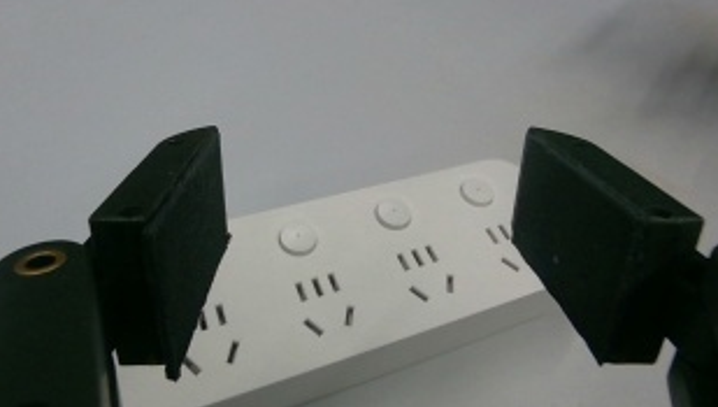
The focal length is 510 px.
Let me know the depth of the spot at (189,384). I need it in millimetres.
About 159mm from the camera.
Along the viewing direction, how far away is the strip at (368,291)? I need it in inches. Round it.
7in, roughly.
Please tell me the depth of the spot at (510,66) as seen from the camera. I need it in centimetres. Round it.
It's 35cm away.
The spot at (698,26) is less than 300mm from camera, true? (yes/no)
no
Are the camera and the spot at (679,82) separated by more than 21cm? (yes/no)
yes
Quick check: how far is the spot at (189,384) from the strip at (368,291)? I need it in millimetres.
Somewhere around 69mm.
